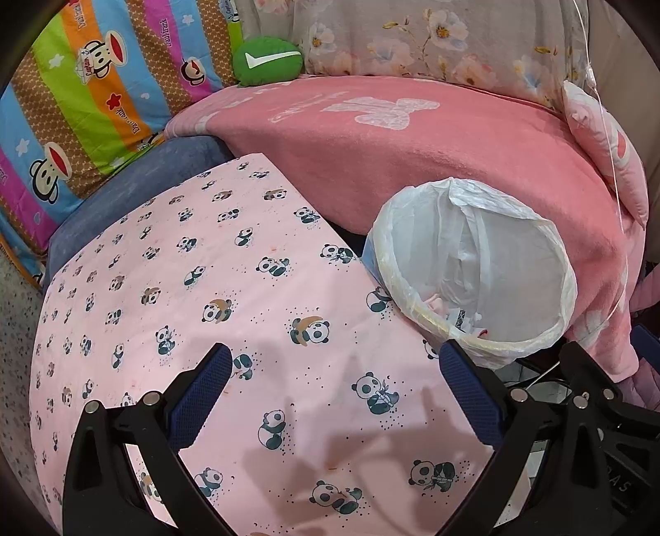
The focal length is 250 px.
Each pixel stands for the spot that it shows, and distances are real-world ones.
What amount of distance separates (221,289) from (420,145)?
0.353m

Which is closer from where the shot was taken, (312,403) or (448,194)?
(312,403)

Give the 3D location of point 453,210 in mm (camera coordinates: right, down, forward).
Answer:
(164, -85, 323)

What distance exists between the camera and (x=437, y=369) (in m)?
0.179

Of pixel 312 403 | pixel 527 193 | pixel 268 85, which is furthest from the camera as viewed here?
pixel 268 85

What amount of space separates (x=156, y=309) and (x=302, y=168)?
416mm

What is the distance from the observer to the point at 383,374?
0.183m

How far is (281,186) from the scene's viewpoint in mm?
368

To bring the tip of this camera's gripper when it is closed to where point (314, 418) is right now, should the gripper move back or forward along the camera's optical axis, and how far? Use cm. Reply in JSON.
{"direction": "forward", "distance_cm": 3.5}

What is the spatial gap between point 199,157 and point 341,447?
0.807 metres

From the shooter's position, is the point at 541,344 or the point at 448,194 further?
the point at 448,194

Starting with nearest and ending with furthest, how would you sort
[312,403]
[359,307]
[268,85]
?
[312,403] → [359,307] → [268,85]

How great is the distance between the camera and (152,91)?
60.5 centimetres

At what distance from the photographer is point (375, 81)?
0.731 m

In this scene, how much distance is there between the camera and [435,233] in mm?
358

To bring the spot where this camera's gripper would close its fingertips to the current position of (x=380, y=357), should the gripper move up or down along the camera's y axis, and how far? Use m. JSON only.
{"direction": "down", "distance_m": 0.035}

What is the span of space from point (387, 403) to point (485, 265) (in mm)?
291

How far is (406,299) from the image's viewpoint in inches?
8.01

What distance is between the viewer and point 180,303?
0.244 m

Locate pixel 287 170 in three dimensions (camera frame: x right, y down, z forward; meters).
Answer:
(-0.113, -0.235, 0.559)

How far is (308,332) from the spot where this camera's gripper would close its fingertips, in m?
0.087

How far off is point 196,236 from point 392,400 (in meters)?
0.315

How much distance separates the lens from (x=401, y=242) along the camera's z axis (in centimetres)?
32.9

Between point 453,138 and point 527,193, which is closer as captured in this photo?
point 527,193

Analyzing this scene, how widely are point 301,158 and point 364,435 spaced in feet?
1.680

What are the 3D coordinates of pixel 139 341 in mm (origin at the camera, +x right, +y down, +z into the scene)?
(-222, 80, 215)

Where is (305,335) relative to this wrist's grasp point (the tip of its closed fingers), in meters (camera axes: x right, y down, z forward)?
(-0.026, 0.020, 0.081)
